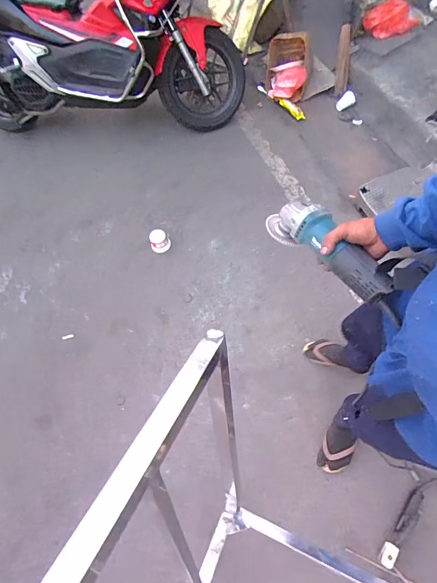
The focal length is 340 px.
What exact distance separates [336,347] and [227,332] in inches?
17.18

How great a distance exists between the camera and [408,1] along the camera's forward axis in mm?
1875

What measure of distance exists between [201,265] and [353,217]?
731 mm

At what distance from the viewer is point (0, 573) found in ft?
3.56

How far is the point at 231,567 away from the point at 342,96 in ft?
7.67

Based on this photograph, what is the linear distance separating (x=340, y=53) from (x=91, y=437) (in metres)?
2.37

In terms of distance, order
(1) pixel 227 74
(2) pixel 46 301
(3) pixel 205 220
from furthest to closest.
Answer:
(1) pixel 227 74, (3) pixel 205 220, (2) pixel 46 301

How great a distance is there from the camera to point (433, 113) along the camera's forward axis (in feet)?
5.28

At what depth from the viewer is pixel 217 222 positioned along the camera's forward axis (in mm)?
1640

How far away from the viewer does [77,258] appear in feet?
5.28

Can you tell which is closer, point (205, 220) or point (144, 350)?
point (144, 350)

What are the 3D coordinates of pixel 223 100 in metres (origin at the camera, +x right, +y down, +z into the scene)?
(0.027, -1.077, 1.898)

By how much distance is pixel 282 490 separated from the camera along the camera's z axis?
3.539 ft

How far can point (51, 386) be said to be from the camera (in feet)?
4.32

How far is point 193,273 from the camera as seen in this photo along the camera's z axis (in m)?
1.54

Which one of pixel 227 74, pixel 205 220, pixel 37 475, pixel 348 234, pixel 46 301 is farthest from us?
pixel 227 74

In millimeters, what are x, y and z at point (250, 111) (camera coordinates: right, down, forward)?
(192, -1072, 2001)

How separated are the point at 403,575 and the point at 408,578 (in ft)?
0.06

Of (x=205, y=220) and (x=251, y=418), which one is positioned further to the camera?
(x=205, y=220)

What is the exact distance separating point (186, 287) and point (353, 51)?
67.82 inches

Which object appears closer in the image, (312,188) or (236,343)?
(236,343)

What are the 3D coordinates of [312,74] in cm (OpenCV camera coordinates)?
(55.4, -128.2, 199.1)

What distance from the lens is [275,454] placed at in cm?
115.3
